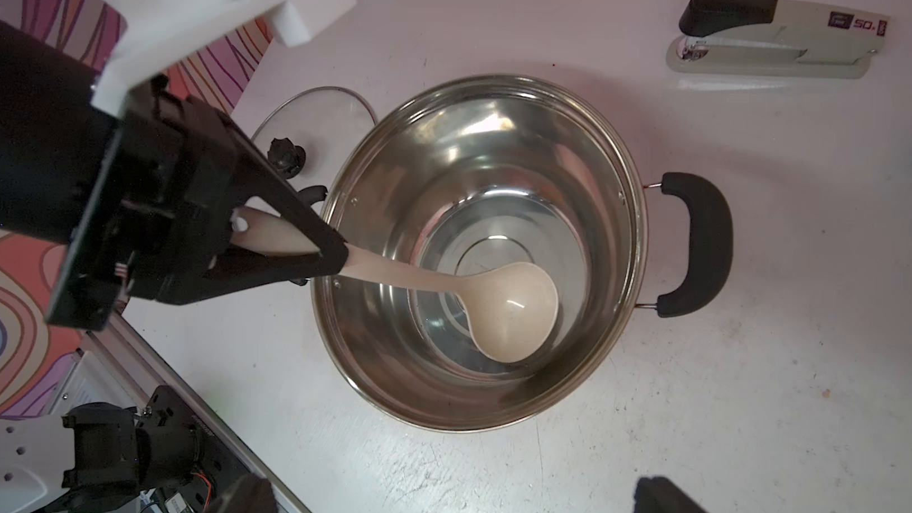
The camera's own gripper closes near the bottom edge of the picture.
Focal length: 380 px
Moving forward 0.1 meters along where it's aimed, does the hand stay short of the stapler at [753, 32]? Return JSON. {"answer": true}
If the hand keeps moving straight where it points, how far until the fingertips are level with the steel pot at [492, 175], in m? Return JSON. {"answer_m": 0.335}
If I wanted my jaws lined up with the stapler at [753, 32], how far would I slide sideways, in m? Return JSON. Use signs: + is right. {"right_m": 0.246}
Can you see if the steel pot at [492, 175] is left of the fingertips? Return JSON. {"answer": false}
